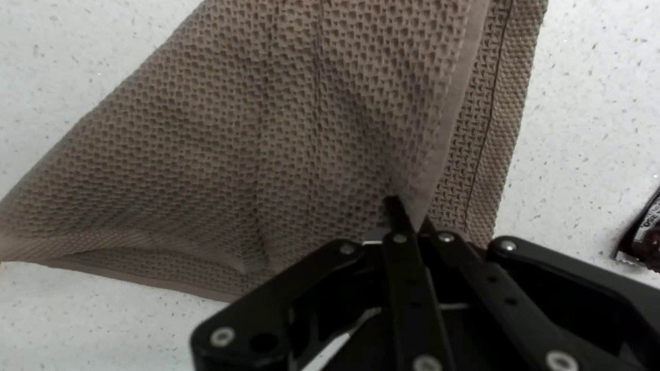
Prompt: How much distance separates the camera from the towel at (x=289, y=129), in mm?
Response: 176 mm

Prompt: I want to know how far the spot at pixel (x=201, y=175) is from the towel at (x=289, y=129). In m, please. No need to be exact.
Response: 0.05 m

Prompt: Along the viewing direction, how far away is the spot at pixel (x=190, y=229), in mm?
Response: 202 mm

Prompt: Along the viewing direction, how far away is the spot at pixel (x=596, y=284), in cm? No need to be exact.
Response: 10 cm

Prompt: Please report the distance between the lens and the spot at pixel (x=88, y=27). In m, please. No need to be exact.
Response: 0.22 m

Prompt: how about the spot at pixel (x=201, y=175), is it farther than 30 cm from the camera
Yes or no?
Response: no

